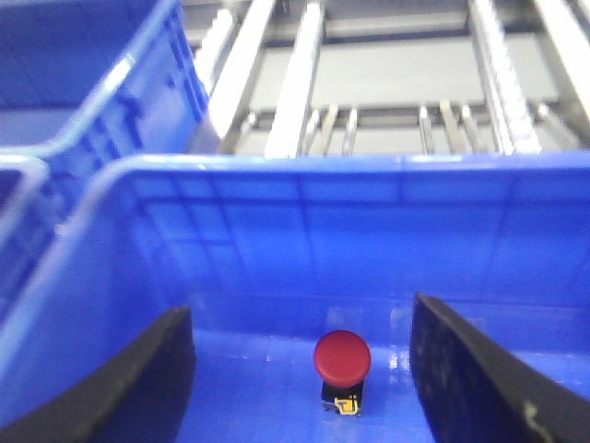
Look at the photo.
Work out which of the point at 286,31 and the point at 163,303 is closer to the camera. the point at 163,303
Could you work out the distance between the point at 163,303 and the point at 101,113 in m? 0.174 meters
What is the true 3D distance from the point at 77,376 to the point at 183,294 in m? 0.139 meters
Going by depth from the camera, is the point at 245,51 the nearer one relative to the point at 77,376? no
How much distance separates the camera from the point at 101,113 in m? 0.397 meters
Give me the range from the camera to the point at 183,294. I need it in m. 0.419 meters
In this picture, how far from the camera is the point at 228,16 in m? 0.868 meters
